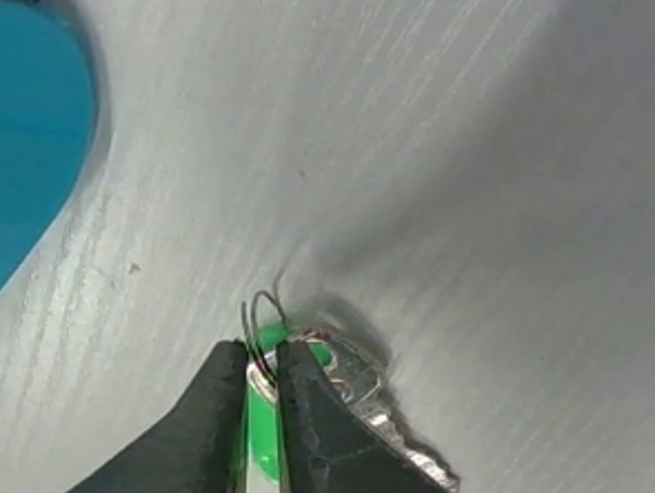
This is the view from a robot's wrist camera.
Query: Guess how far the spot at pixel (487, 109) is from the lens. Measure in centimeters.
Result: The camera is 12.9 cm from the spot at pixel (487, 109).
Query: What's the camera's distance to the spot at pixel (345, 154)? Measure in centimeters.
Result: Somewhere near 13.9 cm.
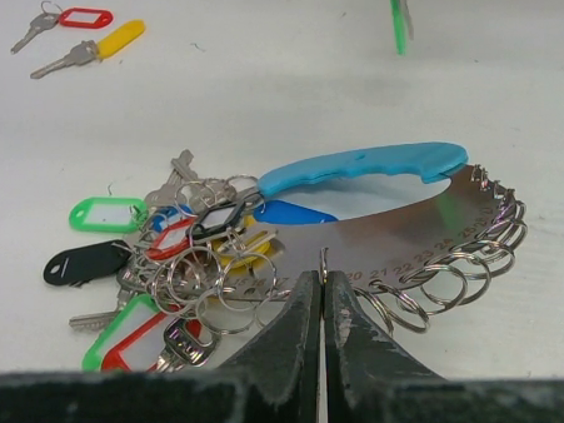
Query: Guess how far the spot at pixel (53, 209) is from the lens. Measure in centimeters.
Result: The camera is 29.7 cm from the spot at pixel (53, 209).
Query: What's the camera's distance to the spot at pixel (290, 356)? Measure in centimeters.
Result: Somewhere near 8.4 cm.
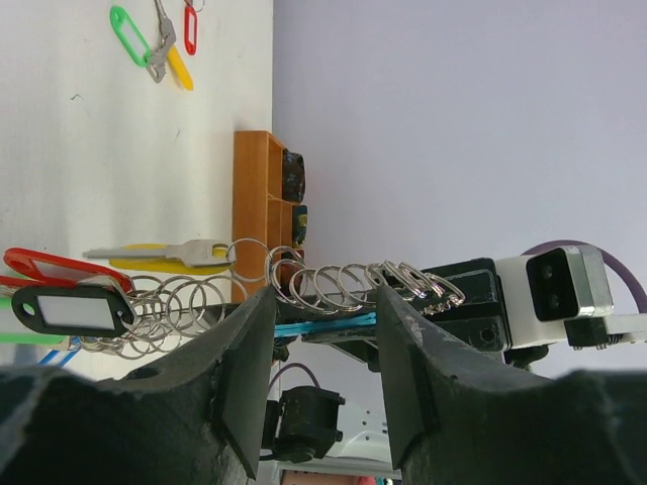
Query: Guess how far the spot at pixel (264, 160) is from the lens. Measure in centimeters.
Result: The camera is 53.8 cm from the spot at pixel (264, 160).
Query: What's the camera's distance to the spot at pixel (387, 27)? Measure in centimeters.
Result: Somewhere near 76.0 cm.
